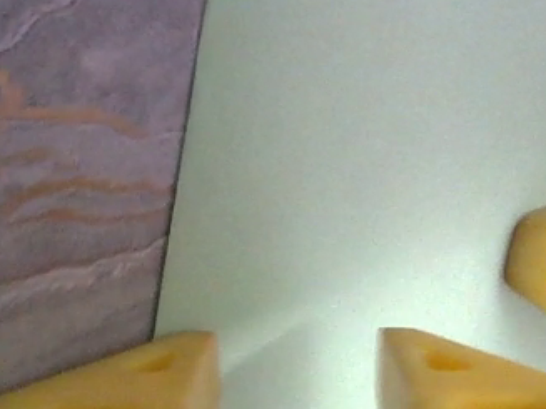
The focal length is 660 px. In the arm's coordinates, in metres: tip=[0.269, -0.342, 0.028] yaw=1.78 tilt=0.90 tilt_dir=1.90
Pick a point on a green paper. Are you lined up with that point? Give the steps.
Green paper: pixel (411, 154)
Going straight down, the gripper lands at: (247, 339)
Gap right in the picture ~ 0.035 m
Gap up in the picture ~ 0.020 m
Picture right, in the arm's axes = (cos(yaw), sin(yaw)) = (cos(1.78), sin(1.78)) = (-0.208, 0.978)
Picture up, in the arm's axes = (-sin(yaw), cos(yaw)) = (-0.978, -0.208)
Move = gap right * picture right + gap up * picture up = 0.035 * (-0.208, 0.978) + 0.020 * (-0.978, -0.208) = (-0.027, 0.030) m
New position = tip + move = (0.269, -0.342) + (-0.027, 0.030) = (0.242, -0.312) m
Length of the move = sqrt((-0.027)**2 + 0.030**2) = 0.040 m
Lined up (within 0.02 m)? 0.040 >= 0.02, so no
